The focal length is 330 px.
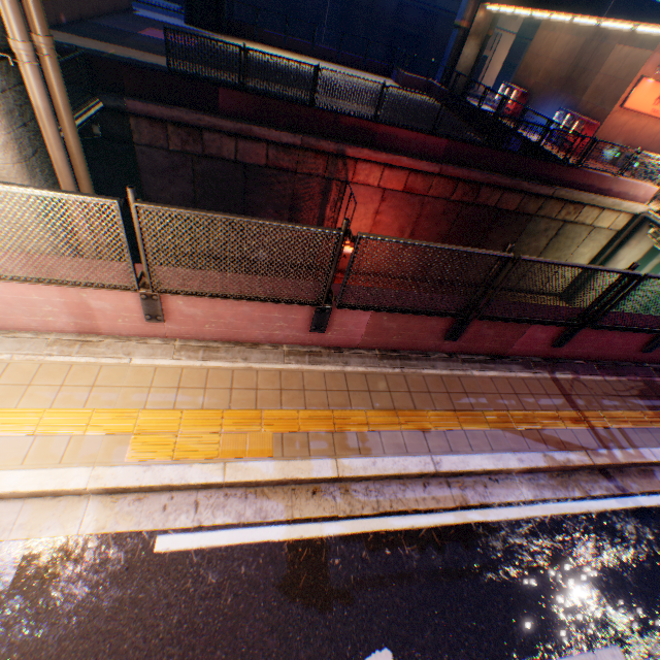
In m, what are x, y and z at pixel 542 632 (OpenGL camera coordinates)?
(2.35, -3.35, -3.65)

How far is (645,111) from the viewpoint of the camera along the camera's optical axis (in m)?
21.3

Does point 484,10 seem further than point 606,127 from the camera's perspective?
Yes

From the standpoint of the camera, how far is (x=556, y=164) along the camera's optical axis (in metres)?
15.1

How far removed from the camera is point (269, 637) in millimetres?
3139

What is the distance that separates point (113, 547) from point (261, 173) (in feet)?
43.7

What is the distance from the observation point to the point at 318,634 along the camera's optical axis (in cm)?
323

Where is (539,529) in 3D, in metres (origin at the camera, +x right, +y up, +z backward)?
(2.83, -2.69, -4.45)

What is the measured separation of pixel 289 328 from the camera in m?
5.14

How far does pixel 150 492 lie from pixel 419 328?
437 cm

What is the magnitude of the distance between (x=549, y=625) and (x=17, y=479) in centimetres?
596

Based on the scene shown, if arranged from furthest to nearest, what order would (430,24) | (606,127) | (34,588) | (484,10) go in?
(430,24), (484,10), (606,127), (34,588)

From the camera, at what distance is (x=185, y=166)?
42.6 feet

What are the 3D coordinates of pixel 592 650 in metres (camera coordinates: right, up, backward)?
(2.89, -3.53, -3.64)

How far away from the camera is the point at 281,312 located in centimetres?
488

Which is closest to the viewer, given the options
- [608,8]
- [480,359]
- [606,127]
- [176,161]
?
[480,359]

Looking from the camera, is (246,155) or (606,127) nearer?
(246,155)

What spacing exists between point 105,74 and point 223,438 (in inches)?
523

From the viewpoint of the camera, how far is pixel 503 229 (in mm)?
17000

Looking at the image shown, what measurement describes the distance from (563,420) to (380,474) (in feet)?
11.9

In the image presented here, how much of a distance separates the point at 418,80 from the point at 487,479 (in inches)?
1288

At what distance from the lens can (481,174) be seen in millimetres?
14523

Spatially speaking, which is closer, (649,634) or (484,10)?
(649,634)
